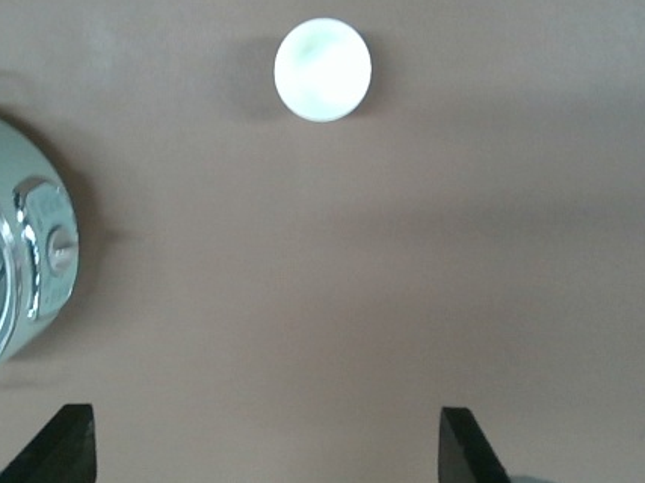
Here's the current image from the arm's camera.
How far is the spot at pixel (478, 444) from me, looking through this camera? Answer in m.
around 0.133m
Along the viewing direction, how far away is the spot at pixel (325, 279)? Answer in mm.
around 592mm
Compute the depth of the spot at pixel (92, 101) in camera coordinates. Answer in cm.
around 54.1cm
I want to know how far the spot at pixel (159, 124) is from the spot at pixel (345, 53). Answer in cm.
around 19.6cm
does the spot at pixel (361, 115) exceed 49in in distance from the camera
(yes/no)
no
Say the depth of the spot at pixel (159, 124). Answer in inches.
around 21.6in
